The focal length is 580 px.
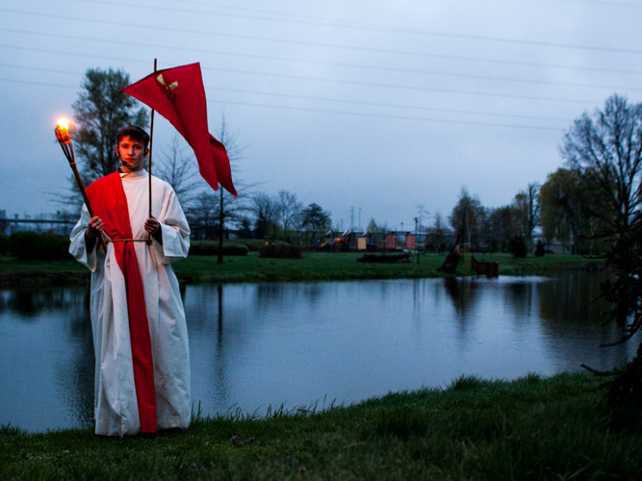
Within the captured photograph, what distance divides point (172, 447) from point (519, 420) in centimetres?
217

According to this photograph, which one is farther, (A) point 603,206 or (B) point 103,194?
(A) point 603,206

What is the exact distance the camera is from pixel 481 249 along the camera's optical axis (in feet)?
252

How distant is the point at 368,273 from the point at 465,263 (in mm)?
14535

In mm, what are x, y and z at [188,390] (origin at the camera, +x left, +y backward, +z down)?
(1053, -4578, 1187)

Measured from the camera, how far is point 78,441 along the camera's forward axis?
13.7 feet

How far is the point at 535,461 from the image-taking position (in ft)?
8.21

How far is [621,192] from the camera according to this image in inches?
1592

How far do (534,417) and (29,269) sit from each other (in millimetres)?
21100

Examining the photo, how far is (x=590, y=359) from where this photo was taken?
27.5 ft

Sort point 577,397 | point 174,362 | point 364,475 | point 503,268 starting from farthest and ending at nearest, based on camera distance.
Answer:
point 503,268 > point 174,362 > point 577,397 > point 364,475

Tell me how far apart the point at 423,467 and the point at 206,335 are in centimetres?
806

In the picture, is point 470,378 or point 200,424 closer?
point 200,424

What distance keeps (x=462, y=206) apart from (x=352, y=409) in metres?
73.4

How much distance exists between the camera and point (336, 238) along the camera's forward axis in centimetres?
7449

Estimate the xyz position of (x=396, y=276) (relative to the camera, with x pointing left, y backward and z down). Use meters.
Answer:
(-3.52, -26.97, 1.69)

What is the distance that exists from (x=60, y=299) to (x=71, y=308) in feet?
6.48

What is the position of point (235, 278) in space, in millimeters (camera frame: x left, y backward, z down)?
(3397, -22886, 1509)

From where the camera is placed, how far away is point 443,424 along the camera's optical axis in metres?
3.18

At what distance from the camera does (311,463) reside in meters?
2.83

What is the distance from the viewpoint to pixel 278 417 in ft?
15.8

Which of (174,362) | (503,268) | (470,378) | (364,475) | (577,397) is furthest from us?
(503,268)

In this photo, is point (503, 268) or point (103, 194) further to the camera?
point (503, 268)
